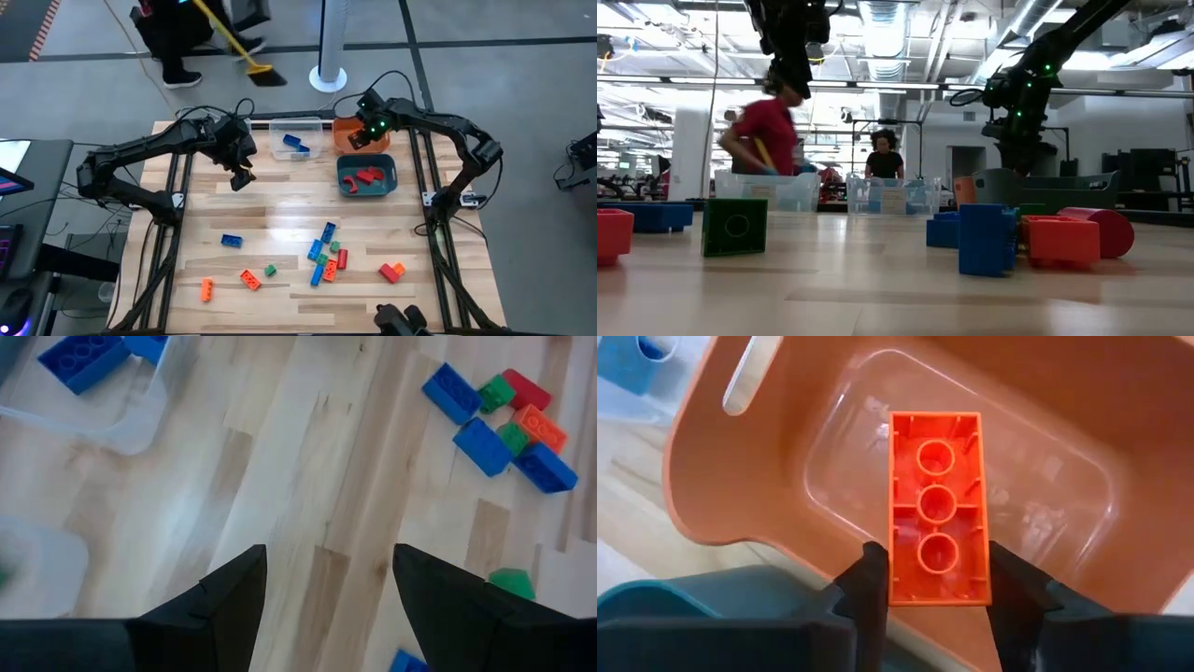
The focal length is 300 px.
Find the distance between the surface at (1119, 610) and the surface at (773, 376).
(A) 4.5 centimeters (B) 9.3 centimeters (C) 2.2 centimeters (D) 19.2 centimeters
D
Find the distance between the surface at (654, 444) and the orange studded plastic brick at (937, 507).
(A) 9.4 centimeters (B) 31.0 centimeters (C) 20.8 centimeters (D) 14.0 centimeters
C
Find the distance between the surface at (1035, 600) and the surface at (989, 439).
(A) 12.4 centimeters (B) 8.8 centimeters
A
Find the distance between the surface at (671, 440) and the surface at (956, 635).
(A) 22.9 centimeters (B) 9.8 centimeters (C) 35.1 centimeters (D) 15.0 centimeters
D
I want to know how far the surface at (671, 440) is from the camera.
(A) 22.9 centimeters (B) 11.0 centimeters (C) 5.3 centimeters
B
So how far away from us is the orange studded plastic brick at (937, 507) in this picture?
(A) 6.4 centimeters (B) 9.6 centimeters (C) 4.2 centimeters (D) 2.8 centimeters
B
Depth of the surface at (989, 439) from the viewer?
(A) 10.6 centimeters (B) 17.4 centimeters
B
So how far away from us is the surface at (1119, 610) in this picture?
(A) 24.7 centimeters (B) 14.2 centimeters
B
